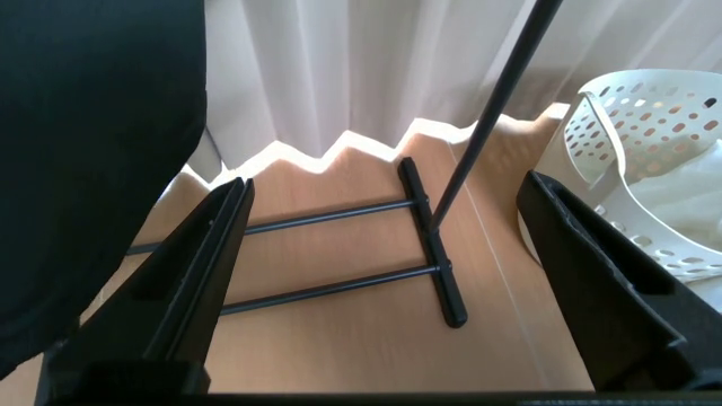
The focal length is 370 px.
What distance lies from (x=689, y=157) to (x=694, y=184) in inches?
2.48

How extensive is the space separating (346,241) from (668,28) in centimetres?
75.1

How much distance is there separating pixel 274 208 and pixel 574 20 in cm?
71.0

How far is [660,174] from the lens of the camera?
78.8 cm

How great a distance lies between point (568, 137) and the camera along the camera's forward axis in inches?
25.72

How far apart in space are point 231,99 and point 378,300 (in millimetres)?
483

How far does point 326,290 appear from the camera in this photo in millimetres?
765

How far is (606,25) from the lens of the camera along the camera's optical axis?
0.665 meters

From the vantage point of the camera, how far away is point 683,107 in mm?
674

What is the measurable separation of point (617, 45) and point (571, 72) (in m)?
0.087

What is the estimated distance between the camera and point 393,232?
84.8cm

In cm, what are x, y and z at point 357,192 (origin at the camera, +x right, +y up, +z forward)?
(-0.1, 2.7, 90.3)

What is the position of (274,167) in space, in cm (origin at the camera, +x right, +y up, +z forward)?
(-21.0, 9.1, 93.4)

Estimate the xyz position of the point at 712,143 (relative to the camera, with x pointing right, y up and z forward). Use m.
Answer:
(0.685, 0.114, 0.703)

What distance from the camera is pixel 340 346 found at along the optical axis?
0.718 metres

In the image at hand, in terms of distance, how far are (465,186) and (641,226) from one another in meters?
0.443

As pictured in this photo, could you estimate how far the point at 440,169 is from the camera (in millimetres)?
945

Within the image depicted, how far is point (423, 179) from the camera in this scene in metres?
0.923
